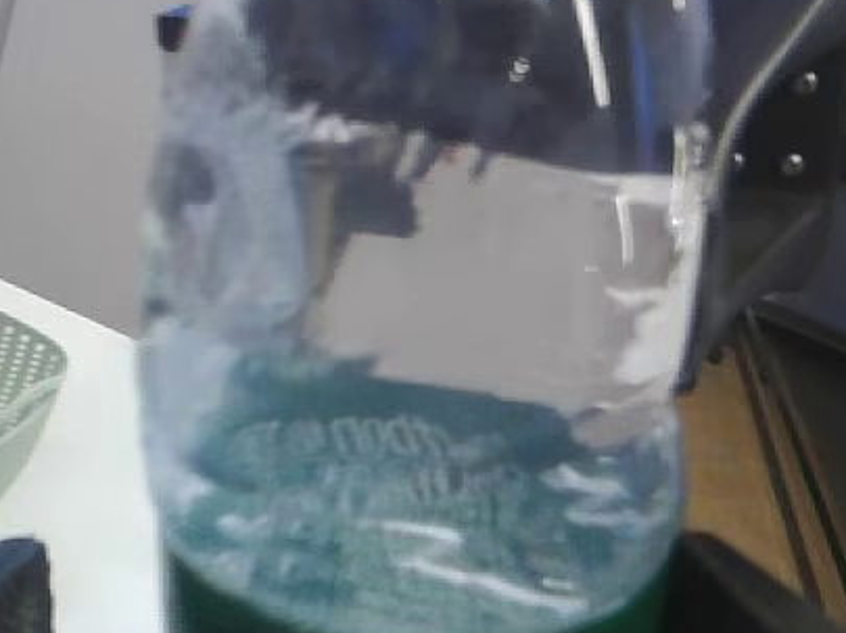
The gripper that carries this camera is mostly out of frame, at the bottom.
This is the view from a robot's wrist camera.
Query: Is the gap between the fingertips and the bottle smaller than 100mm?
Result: yes
